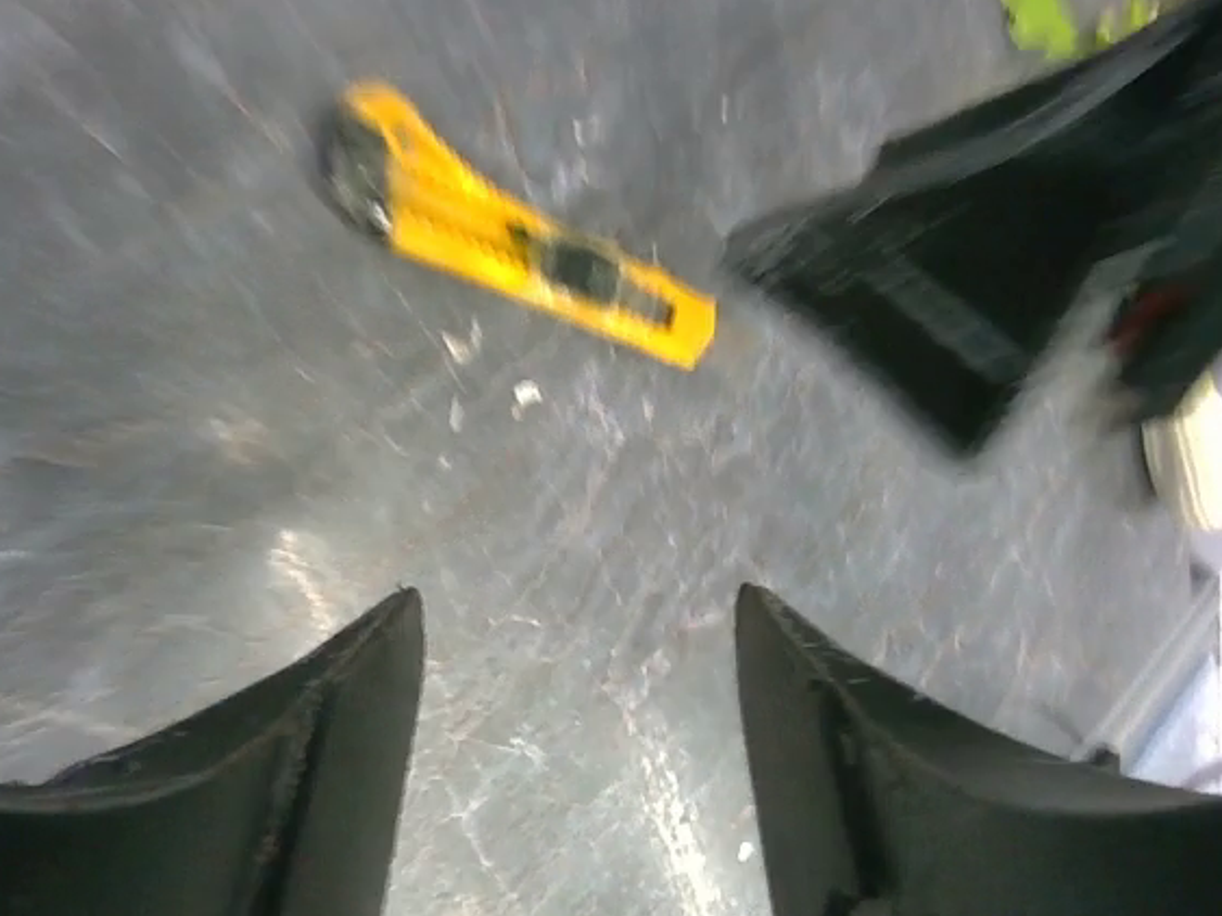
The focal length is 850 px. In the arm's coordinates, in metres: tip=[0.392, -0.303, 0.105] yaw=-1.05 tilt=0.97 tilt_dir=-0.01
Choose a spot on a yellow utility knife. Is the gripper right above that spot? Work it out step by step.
Yellow utility knife: pixel (404, 187)
Going straight down, the gripper lands at: (379, 559)
Gap right in the picture ≈ 0.002 m
Gap up in the picture ≈ 0.090 m
Picture right, in the arm's axes = (cos(yaw), sin(yaw)) = (cos(-1.05), sin(-1.05)) = (0.498, -0.867)
Picture up, in the arm's axes = (-sin(yaw), cos(yaw)) = (0.867, 0.498)
Move = gap right × picture right + gap up × picture up = 0.002 × (0.498, -0.867) + 0.090 × (0.867, 0.498) = (0.079, 0.043) m
Goal = tip + move = (0.392, -0.303) + (0.079, 0.043) = (0.471, -0.260) m
Distance to move = √(0.079² + 0.043²) = 0.090 m
Lined up (within 0.02 m)? 0.090 ≥ 0.02, so no
